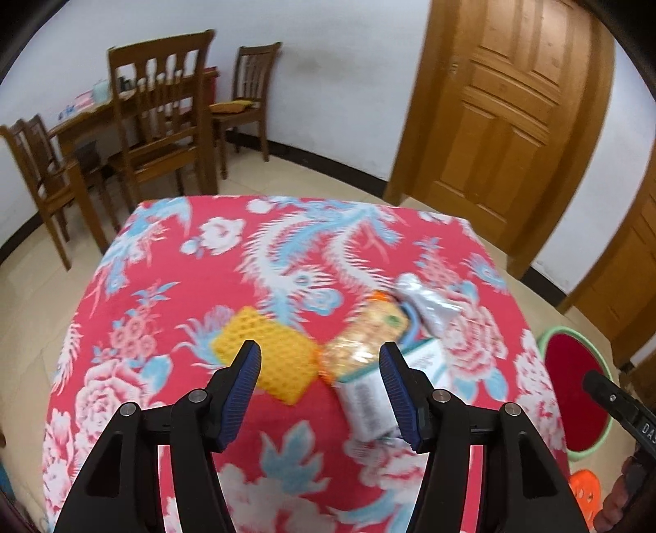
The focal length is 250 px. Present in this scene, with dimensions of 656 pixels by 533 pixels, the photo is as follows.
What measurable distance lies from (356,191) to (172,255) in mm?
1428

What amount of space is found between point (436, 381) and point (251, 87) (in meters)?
1.93

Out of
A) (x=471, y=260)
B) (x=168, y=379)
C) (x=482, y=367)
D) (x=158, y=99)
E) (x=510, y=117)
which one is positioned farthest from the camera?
(x=510, y=117)

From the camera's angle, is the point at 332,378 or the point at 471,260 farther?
the point at 471,260

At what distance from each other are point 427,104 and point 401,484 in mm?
1460

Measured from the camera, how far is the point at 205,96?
33.61 inches

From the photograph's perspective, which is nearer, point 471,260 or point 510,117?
point 471,260

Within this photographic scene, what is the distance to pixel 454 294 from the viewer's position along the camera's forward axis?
27.7 cm

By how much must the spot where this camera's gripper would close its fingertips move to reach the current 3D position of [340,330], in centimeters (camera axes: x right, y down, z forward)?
(1.7, 1.1, 9.9)

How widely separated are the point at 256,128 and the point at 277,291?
75.20 inches

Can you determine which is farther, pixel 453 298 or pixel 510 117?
pixel 510 117

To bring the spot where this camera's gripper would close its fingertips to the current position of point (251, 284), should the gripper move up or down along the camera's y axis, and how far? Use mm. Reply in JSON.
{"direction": "up", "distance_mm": 31}

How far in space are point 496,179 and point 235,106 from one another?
1659 mm

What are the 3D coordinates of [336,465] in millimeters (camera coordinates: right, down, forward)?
(10, 135, 149)

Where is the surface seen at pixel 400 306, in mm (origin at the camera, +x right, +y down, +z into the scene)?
(74, 24, 232)

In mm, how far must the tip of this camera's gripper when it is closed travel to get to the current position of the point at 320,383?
79

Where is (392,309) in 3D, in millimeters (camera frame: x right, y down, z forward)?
(64, 26, 225)

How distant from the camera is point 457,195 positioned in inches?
53.13

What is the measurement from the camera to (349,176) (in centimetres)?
153.3

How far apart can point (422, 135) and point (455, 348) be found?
53.49 inches

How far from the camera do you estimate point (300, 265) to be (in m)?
0.28

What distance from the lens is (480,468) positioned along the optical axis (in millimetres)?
143

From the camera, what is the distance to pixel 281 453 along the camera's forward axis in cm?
15.1

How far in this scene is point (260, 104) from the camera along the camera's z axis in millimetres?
1361

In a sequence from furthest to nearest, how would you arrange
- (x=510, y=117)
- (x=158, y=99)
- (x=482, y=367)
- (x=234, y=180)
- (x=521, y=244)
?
(x=234, y=180)
(x=521, y=244)
(x=510, y=117)
(x=158, y=99)
(x=482, y=367)

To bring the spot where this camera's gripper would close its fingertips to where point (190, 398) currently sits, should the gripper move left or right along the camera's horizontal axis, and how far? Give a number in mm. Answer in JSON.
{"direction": "left", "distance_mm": 44}

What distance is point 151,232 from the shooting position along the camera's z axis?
11.22 inches
